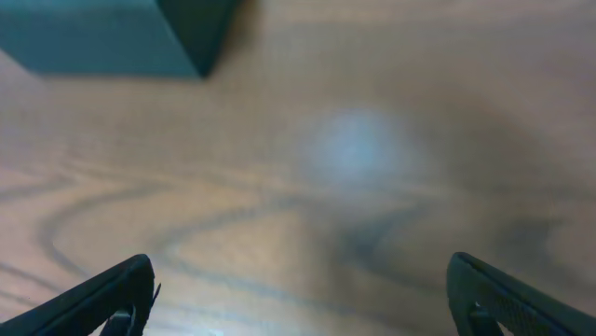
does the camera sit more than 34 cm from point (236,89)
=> nope
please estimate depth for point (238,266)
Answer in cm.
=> It's 19.8 cm away.
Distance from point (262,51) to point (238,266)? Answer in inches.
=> roughly 7.6 in
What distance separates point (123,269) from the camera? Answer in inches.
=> Close to 3.2 in.
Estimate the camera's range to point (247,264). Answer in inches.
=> 7.8 in or so.
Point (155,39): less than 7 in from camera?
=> nope
